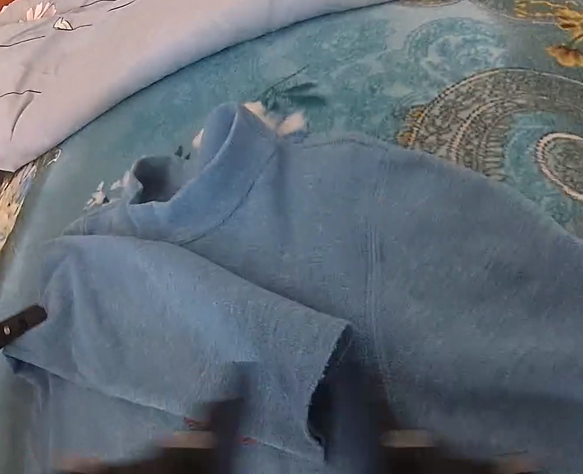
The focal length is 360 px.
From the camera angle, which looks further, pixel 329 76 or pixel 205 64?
pixel 205 64

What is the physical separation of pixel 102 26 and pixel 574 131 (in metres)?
0.70

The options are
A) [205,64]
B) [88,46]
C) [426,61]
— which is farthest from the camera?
[88,46]

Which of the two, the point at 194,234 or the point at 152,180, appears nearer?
the point at 194,234

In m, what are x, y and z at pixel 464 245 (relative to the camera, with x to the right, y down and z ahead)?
(0.066, 0.002, 0.125)

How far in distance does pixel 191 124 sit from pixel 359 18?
6.34 inches

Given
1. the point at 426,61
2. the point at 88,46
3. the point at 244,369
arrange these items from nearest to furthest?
the point at 244,369
the point at 426,61
the point at 88,46

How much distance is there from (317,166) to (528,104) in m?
0.12

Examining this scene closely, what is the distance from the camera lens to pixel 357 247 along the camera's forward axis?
147 millimetres

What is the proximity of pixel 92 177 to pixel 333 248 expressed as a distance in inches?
11.68

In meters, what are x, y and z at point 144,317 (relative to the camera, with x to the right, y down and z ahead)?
(-0.077, 0.041, 0.172)

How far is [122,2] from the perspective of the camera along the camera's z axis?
21.31 inches

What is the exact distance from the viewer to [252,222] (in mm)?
177

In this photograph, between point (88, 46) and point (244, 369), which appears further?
point (88, 46)

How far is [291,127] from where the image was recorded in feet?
0.70

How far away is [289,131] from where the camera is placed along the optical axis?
8.37 inches

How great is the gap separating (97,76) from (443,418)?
1.642 ft

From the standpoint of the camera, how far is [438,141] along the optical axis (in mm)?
161

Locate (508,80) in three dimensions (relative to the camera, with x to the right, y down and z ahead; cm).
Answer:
(12.0, -9.1, 15.9)

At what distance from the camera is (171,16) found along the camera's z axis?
32.1cm

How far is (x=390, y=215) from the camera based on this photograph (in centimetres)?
14.6

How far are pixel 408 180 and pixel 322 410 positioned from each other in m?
0.10

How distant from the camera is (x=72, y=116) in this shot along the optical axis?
41.9 cm
